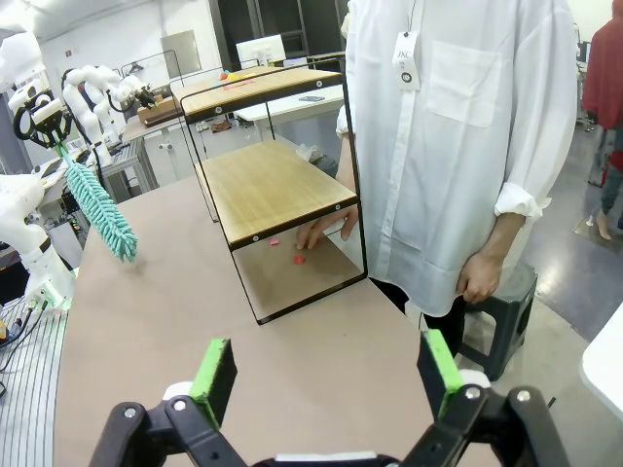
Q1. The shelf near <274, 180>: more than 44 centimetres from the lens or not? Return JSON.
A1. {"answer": true}

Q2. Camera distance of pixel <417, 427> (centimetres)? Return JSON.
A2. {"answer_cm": 36.6}

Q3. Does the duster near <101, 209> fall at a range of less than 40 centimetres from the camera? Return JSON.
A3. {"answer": false}

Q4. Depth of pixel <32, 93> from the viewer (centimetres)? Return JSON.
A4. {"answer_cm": 55.6}

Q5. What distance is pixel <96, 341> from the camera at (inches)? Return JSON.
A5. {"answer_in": 22.2}

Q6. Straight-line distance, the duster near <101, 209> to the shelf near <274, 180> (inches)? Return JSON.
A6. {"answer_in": 16.3}

